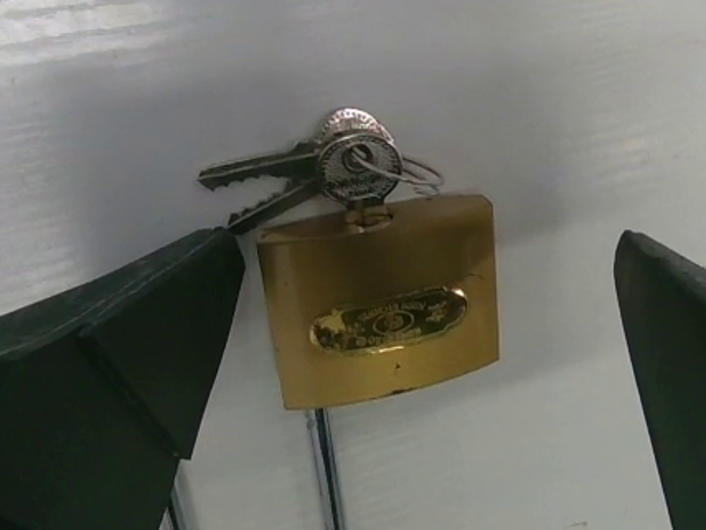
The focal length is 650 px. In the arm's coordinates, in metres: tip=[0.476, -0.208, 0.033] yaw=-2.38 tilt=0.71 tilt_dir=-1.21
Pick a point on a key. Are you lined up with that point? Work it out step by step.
Key: pixel (355, 164)
Going straight down, the gripper lands at: (422, 237)
Error right in the image: about -0.013 m
Error up in the image: about 0.017 m
Image right, in the arm's axes = (cos(yaw), sin(yaw)) = (cos(-2.38), sin(-2.38)) = (-0.724, -0.690)
Image up, in the arm's axes = (-sin(yaw), cos(yaw)) = (0.690, -0.724)
Move = error right * image right + error up * image up = -0.013 * (-0.724, -0.690) + 0.017 * (0.690, -0.724) = (0.021, -0.003) m
Target = tip + move = (0.476, -0.208) + (0.021, -0.003) = (0.497, -0.211) m
Distance to move = sqrt(0.021^2 + (-0.003)^2) = 0.021 m
Lined up (within 0.02 m)? 0.021 >= 0.02, so no
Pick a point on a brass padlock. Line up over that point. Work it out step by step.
Brass padlock: pixel (380, 321)
Going straight down, the gripper lands at: (422, 237)
Error right in the image: about -0.011 m
Error up in the image: about -0.020 m
Image right, in the arm's axes = (cos(yaw), sin(yaw)) = (cos(-2.38), sin(-2.38)) = (-0.724, -0.690)
Image up, in the arm's axes = (-sin(yaw), cos(yaw)) = (0.690, -0.724)
Move = error right * image right + error up * image up = -0.011 * (-0.724, -0.690) + (-0.020) * (0.690, -0.724) = (-0.006, 0.022) m
Target = tip + move = (0.476, -0.208) + (-0.006, 0.022) = (0.470, -0.186) m
Distance to move = sqrt((-0.006)^2 + 0.022^2) = 0.023 m
Lined up before moving (within 0.02 m)? 0.023 >= 0.02, so no
